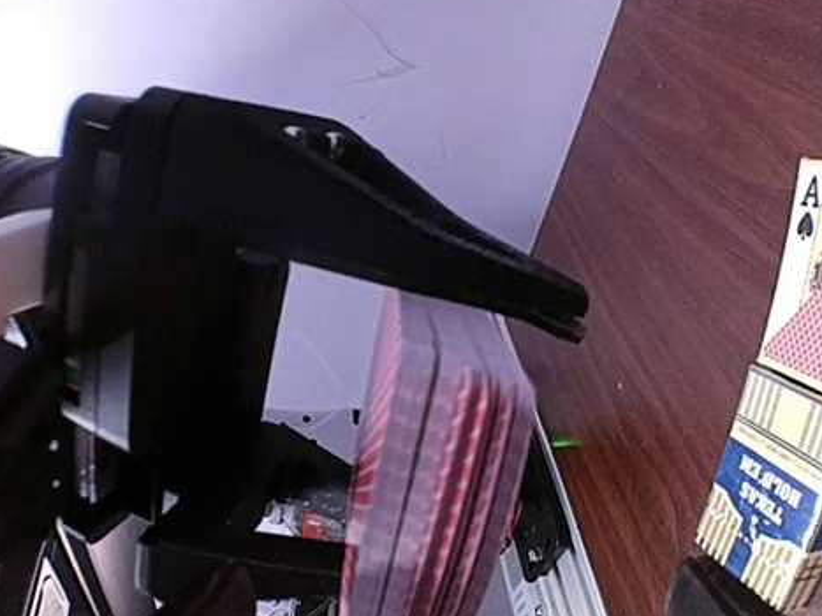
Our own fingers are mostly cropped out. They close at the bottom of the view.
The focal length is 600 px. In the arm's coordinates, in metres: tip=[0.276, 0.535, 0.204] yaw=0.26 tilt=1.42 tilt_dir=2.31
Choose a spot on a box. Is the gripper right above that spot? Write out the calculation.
Box: at (798, 451)
Where the gripper would land: (462, 601)
Error right in the image: about -0.052 m, after correcting for the viewing angle (in raw pixels, the point is right of the landing spot)
Error up in the image: about 0.056 m
Image right, in the arm's axes = (cos(yaw), sin(yaw)) = (cos(0.26), sin(0.26)) = (0.966, 0.257)
Image up, in the arm's axes = (-sin(yaw), cos(yaw)) = (-0.257, 0.966)
Move = error right * image right + error up * image up = -0.052 * (0.966, 0.257) + 0.056 * (-0.257, 0.966) = (-0.065, 0.041) m
Target = tip + move = (0.276, 0.535) + (-0.065, 0.041) = (0.211, 0.576) m
Distance to move = sqrt((-0.065)^2 + 0.041^2) = 0.077 m
Lined up (within 0.02 m)? 0.077 >= 0.02, so no
